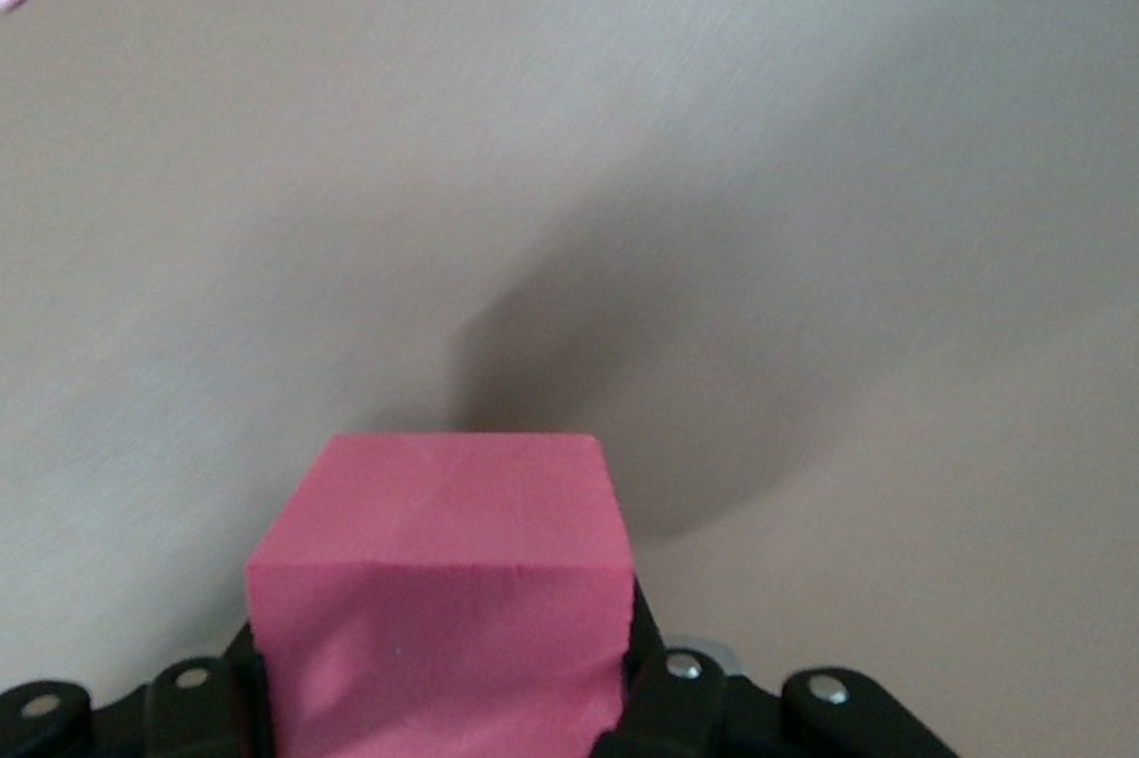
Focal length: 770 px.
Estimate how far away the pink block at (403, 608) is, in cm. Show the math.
Actual size: about 5.8 cm
Edges: (249, 608), (630, 608)
Size in the image = 630 - 249 = 381 px
Distance from the camera = focal length * actual size / size in the image = 770 * 5.8 / 381 = 11.7 cm
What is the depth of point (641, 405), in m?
0.210
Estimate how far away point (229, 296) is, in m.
0.212
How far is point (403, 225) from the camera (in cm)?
20.5
